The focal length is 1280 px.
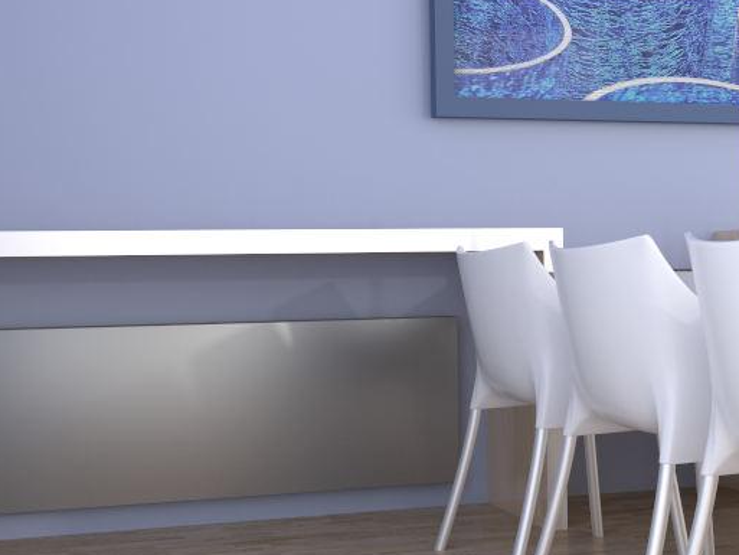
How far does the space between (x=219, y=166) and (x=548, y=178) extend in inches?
41.3

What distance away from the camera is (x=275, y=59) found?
379cm

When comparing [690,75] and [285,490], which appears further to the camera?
[690,75]

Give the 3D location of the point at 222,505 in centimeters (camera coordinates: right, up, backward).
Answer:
(-43, -66, -375)

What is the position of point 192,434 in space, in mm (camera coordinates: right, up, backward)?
(-502, -445, -3648)

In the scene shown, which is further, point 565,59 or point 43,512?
point 565,59

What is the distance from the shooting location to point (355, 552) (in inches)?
131

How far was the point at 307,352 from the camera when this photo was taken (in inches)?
147

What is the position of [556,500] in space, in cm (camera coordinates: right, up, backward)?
(41, -49, -277)

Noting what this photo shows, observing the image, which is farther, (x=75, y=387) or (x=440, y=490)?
(x=440, y=490)

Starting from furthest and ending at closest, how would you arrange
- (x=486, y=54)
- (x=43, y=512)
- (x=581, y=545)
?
(x=486, y=54) > (x=43, y=512) > (x=581, y=545)

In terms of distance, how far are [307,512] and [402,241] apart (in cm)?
93

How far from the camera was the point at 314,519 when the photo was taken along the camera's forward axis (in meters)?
3.77

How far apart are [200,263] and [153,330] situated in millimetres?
254

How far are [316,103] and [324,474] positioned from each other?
1.10m

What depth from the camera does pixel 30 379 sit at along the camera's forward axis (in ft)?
11.6

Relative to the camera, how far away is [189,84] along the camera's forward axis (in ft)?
12.2

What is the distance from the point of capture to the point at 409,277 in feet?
12.8

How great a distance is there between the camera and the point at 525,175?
4.02 m

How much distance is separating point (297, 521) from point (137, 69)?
139 cm

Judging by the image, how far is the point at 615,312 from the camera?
2.45 metres

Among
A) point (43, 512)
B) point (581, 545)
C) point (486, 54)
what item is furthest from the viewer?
point (486, 54)

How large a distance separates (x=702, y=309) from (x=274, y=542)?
1.69 m
